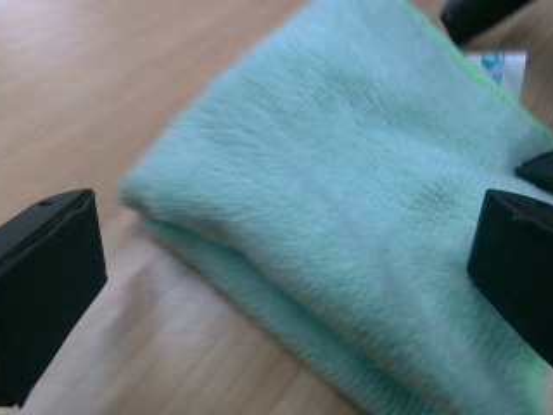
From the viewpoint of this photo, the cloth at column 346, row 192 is 0.100 meters away.
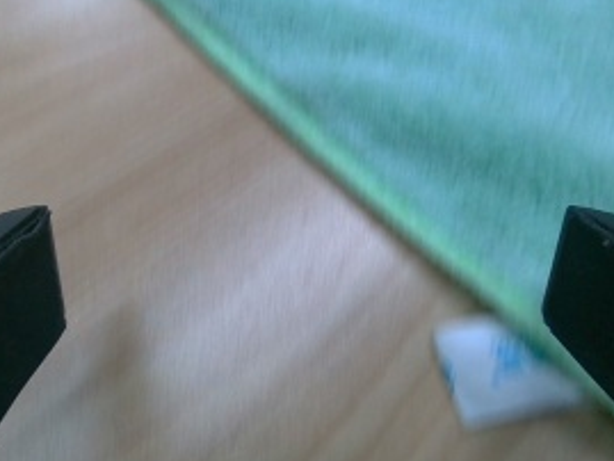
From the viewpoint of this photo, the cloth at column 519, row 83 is 0.148 meters away.
